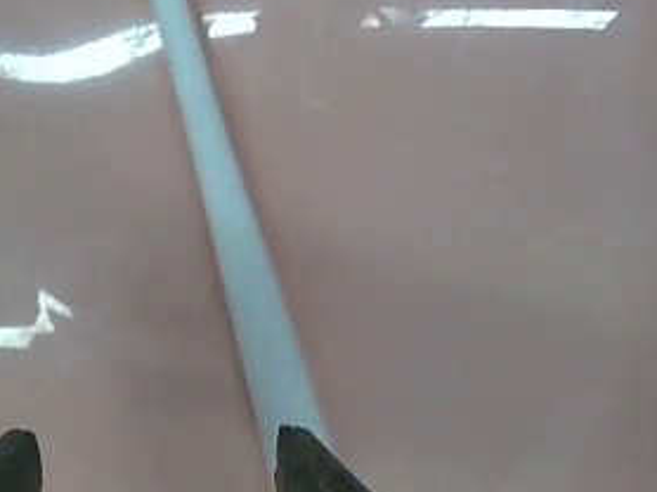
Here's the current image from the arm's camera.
Say the depth of the spot at (502, 348).
Options: 119 mm | 190 mm
Answer:
190 mm
Less than 400 mm between the lens and the spot at (246, 242)?
Options: No | Yes
Answer:
Yes
Please tell me the depth of the spot at (67, 280) as seen from the camera.
Options: 180 mm | 93 mm | 681 mm | 350 mm
Answer:
180 mm
